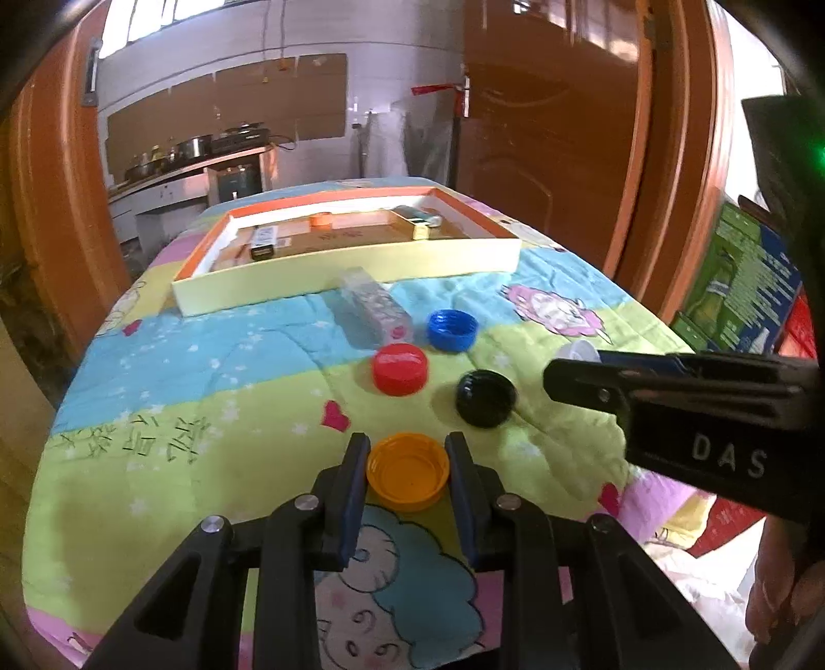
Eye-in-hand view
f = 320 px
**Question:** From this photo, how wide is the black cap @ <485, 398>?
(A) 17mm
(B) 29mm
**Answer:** (B) 29mm

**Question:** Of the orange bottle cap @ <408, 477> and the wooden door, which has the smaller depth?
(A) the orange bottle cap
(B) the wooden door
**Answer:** (A) the orange bottle cap

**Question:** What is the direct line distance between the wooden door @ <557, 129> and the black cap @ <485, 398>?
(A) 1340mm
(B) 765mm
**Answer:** (B) 765mm

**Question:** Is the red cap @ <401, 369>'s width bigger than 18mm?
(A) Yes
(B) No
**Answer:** (A) Yes

